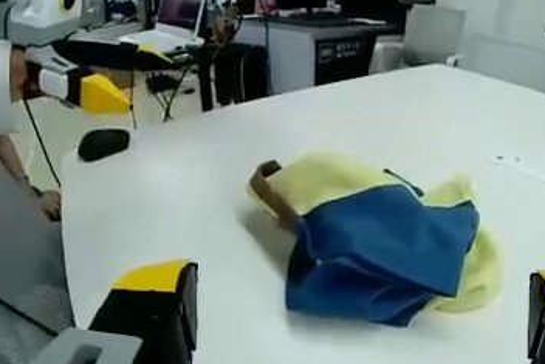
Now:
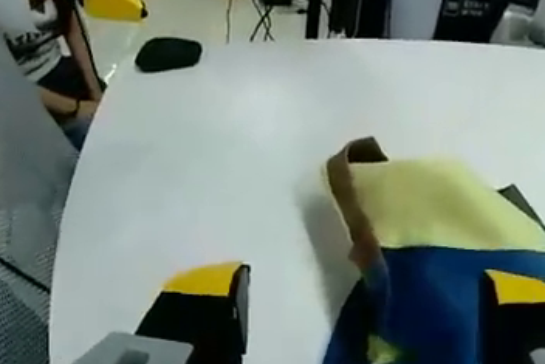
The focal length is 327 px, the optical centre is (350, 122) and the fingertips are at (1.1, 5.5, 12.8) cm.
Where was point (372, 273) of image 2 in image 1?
[297, 230]
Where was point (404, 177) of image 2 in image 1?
[299, 172]
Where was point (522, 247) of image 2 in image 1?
[378, 184]
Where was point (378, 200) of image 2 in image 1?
[290, 192]
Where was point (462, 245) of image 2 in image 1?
[343, 195]
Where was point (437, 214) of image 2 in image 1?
[325, 185]
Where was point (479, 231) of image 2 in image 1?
[352, 185]
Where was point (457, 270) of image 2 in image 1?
[344, 208]
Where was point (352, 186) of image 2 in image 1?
[271, 186]
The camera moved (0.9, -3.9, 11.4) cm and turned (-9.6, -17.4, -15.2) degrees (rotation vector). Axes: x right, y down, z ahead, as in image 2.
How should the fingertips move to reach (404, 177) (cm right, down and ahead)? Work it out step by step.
Match in image 1: (299, 172)
Lens distortion: small
Without the rotation = (299, 172) rotated by (9.6, 17.4, 15.2) degrees = (394, 115)
Shift in y = 115 − 177 = -62 px
Pixels from centre = 115 − 122 = -7 px
Depth = (focal length × move down − pixels from centre × move ahead) ÷ shift = (327 × (-3.9) − (-7) × 11.4) ÷ (-62) = (-1275.3 − (-79.8)) ÷ (-62) = -1195.5 ÷ (-62) = 19.3 cm
Right of the camera = (x − centre x) × depth ÷ focal length = (404 − 350) × 19.3 ÷ 327 = 3.2 cm
Down from the camera = (y − centre y) × depth ÷ focal length = (177 − 122) × 19.3 ÷ 327 = 3.2 cm
From the fingertips = (right, down, depth) − fingertips = (3.2, 3.2, 19.3) − (1.1, 5.5, 12.8) = (2.1, -2.3, 6.5) cm
If I closed now, would that point be between the fingertips? no
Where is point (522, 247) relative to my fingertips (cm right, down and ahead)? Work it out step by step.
Match in image 1: (378, 184)
Lens distortion: too large to triangulate
Estimated depth ≈ 14.1 cm
Right of the camera ≈ 8.7 cm
Down from the camera ≈ 6.3 cm
From the fingertips = (right, down, depth) − fingertips = (8.7, 6.3, 14.1) − (1.1, 5.5, 12.8) = (7.6, 0.8, 1.3) cm
If I closed now, would that point be between the fingertips? no
